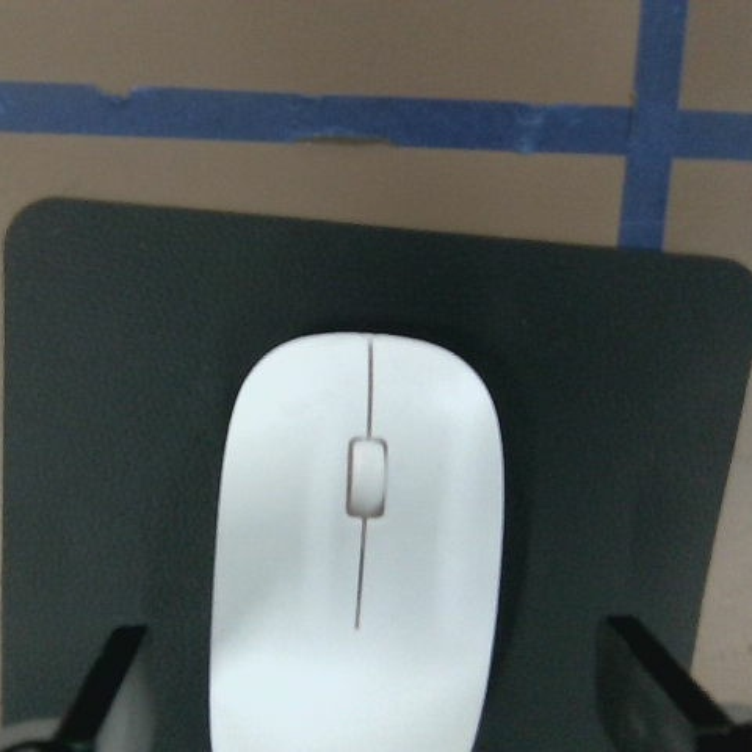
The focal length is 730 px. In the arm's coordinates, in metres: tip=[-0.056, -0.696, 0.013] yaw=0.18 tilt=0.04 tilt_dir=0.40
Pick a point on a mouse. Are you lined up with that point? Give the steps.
Mouse: at (361, 517)
Where the gripper would land: (370, 638)
Offset right in the image ≈ -0.002 m
Offset up in the image ≈ 0.032 m
Image right, in the arm's axes = (cos(yaw), sin(yaw)) = (cos(0.18), sin(0.18)) = (0.984, 0.179)
Image up, in the arm's axes = (-sin(yaw), cos(yaw)) = (-0.179, 0.984)
Move = offset right × image right + offset up × image up = -0.002 × (0.984, 0.179) + 0.032 × (-0.179, 0.984) = (-0.008, 0.031) m
Goal = tip + move = (-0.056, -0.696) + (-0.008, 0.031) = (-0.064, -0.665) m
Distance to move = √((-0.008)² + 0.031²) = 0.032 m
Lined up (within 0.02 m)? 0.032 ≥ 0.02, so no
